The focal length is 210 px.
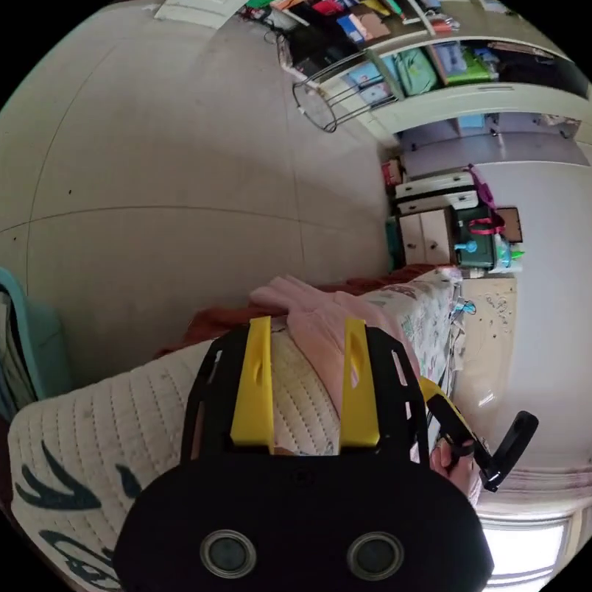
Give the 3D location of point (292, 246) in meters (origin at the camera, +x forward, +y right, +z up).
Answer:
(0.826, -0.014, 0.201)

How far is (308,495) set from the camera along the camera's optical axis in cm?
3.7

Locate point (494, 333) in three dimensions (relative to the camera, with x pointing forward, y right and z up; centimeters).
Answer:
(156.0, 213.2, -34.5)

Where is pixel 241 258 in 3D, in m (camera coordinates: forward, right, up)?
(0.648, -0.173, 0.120)

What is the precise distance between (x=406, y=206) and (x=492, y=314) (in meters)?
1.470

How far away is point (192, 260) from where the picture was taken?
0.528m

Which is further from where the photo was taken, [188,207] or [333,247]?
[333,247]

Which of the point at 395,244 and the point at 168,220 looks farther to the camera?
the point at 395,244

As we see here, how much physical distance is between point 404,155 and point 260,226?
2212 mm

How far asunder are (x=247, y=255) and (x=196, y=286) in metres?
0.200

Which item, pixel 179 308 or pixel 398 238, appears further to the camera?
pixel 398 238

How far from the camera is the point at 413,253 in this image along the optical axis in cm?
166.2

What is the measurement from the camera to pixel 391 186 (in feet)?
5.923

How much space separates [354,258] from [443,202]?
1.235 meters

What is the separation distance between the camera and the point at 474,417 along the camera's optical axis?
166.2cm

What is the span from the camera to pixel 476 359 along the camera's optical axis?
1681mm

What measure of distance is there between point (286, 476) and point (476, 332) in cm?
255.1

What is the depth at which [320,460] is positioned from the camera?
46mm

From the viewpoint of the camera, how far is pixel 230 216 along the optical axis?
62.0 centimetres

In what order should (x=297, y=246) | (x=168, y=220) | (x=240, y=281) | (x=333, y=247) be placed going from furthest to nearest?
(x=333, y=247) > (x=297, y=246) > (x=240, y=281) > (x=168, y=220)

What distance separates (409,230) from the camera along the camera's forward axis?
65.73 inches

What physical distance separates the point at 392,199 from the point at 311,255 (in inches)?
59.83

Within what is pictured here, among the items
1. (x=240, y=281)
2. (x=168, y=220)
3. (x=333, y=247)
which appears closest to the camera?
(x=168, y=220)
